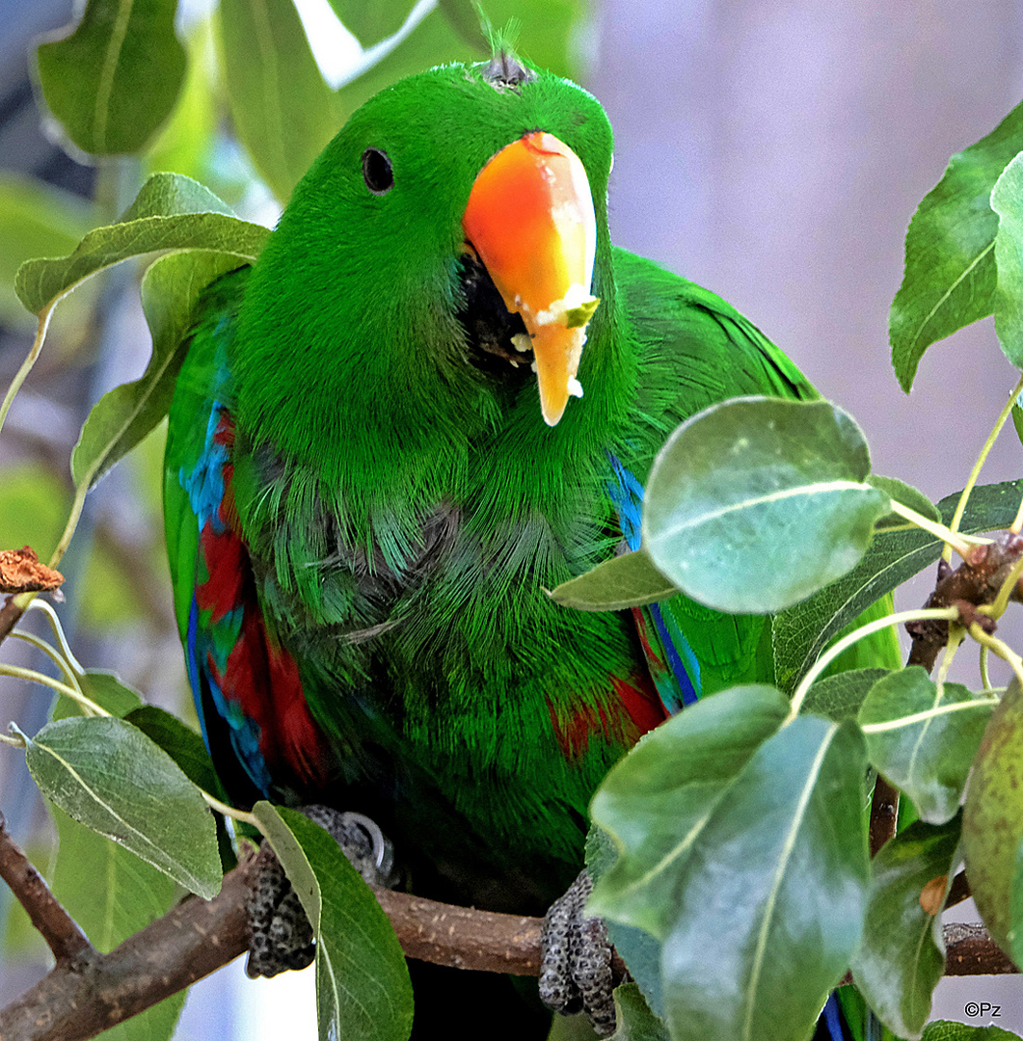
**Question:** What's the distance to the leaf stem near column 855, row 639 from the camera position?
**Answer:** Its depth is about 10.1 in.

**Question:** how far is the green leaf near column 674, row 801 from the leaf stem near column 855, row 639 in real life
**Answer:** roughly 1.6 in

**Question:** Given the point at column 778, row 562 and the point at column 319, row 222, return the one farther from the camera.
**Answer:** The point at column 319, row 222 is farther.

**Question:** Let me check the distance from the point at column 759, row 464 to the point at column 777, row 726.
**Answer:** Around 1.4 in.

**Question:** How far is it from the point at column 778, row 562 over to the point at column 319, row 222?
**Answer:** About 7.0 in.

**Question:** Check whether the distance from the camera to the green leaf near column 674, row 801 is below 20 in. Write 1 for yes and 0 for no.
**Answer:** 1

**Question:** does the point at column 777, row 726 exceed 23 in in distance from the camera
Write 1 for yes and 0 for no.
**Answer:** 0

